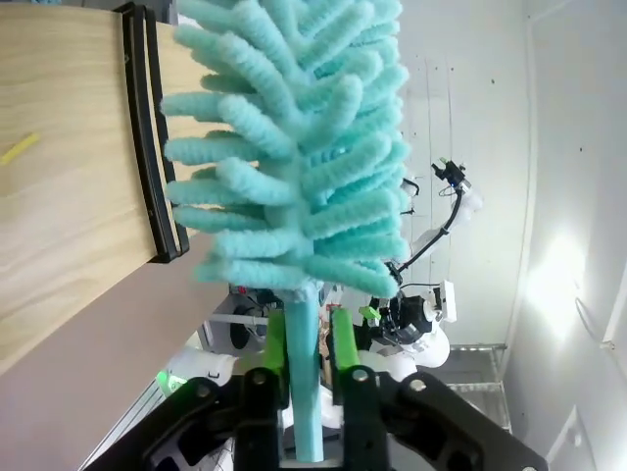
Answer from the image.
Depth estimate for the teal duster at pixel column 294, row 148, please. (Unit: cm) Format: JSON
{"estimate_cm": 10.5}

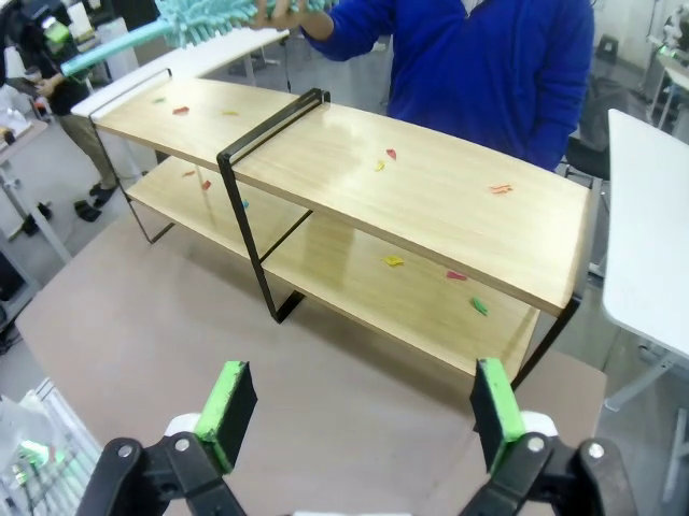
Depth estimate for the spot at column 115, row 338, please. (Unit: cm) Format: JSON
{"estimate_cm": 75.4}

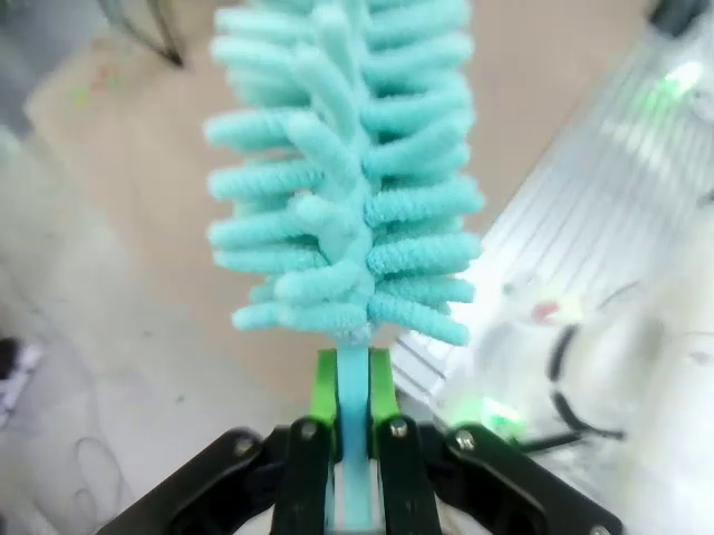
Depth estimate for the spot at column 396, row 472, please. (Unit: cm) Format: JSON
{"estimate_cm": 8.5}

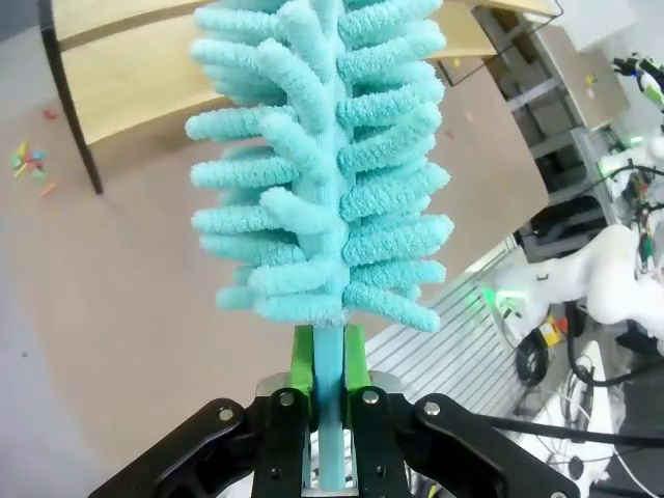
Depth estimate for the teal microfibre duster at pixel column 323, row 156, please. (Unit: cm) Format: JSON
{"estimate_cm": 10.1}

